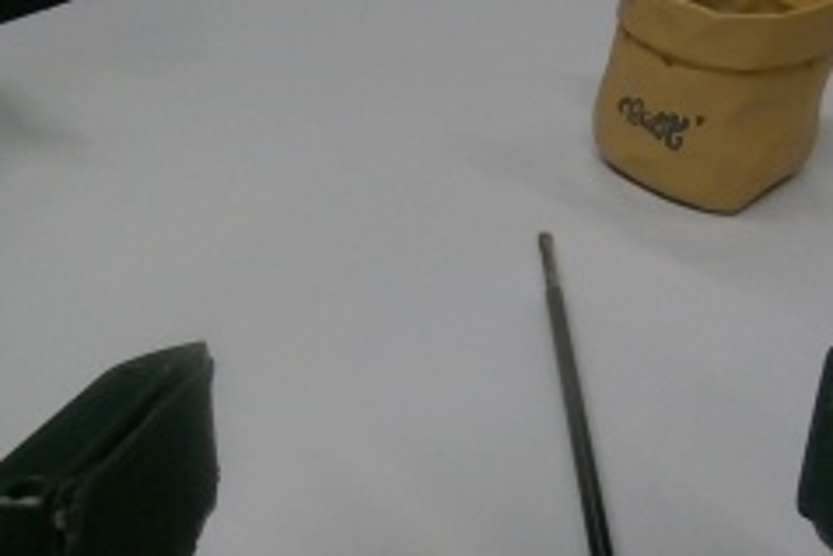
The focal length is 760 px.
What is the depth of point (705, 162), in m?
0.278
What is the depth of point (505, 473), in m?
0.217
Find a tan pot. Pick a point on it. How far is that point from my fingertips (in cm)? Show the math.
Where the fingertips would meet: at (492, 397), depth ≈ 11.2 cm
Tan pot: at (726, 50), depth ≈ 24.9 cm
Forward = object depth − fingertip depth = 24.9 − 11.2 = 13.7 cm
Right of the fingertips ≈ 8.8 cm
Down from the fingertips ≈ -10.6 cm
Distance = √(forward² + right² + down²) = √(13.7² + 8.8² + (-10.6)²) = 19.4 cm
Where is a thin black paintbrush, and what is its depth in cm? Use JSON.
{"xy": [600, 550], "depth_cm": 19.4}
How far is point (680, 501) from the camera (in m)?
0.204
